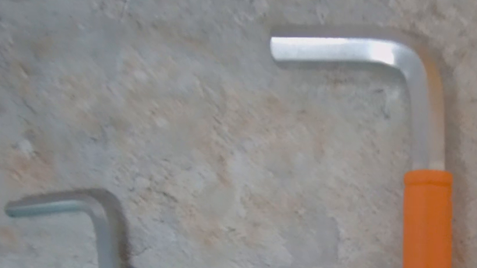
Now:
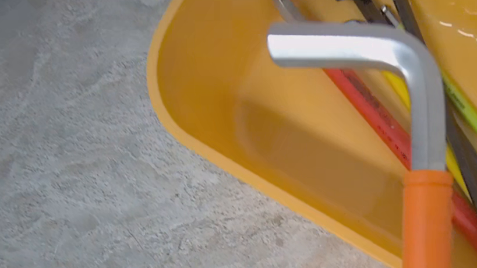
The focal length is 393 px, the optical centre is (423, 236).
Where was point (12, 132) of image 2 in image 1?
out of view
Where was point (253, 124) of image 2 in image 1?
out of view
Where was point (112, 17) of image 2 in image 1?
out of view
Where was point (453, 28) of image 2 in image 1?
out of view
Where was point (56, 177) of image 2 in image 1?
out of view
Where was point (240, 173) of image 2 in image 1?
out of view
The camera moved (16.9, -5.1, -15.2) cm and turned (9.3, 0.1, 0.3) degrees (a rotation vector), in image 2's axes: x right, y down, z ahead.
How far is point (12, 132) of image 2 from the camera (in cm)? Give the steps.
Same point in image 1: out of view, so can't triangulate
Depth by eye ≈ 28.4 cm
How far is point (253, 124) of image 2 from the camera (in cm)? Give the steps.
Same point in image 1: out of view, so can't triangulate
Depth by eye ≈ 26.7 cm
